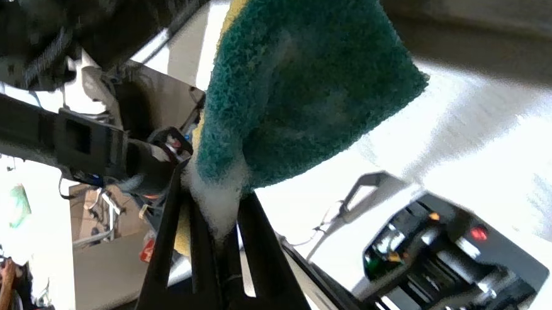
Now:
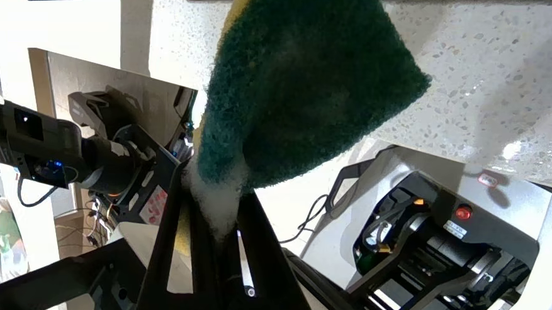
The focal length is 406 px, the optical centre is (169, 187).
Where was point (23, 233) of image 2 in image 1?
[32, 207]
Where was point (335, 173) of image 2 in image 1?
[354, 180]
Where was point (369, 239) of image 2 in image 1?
[379, 247]
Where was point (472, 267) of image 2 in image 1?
[478, 283]
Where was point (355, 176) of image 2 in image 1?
[373, 184]
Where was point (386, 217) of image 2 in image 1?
[401, 228]
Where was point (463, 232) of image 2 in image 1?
[477, 252]
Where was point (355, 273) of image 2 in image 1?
[363, 278]
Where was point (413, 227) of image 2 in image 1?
[425, 239]
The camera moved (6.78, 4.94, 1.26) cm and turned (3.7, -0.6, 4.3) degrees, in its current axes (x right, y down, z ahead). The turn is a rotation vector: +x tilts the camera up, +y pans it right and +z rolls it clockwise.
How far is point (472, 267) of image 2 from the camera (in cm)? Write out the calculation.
In image 1: (478, 283)
Lens distortion: too large to triangulate
Estimated depth ≈ 87.6 cm
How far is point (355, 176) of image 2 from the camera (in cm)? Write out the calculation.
In image 1: (373, 184)
Lens distortion: small
With the camera's turn undone = (373, 184) rotated by (-3.7, 0.6, -4.3) degrees = (379, 195)
Parallax in x = 379 - 355 = 24 px
Pixels from centre = 379 - 169 = 210 px
Depth = (focal length * move right - pixels from centre * move ahead) / parallax = (406 * 6.78 - 210 * 1.26) / 24 = (2752.68 - 264.6) / 24 = 2488.08 / 24 = 103.7 cm
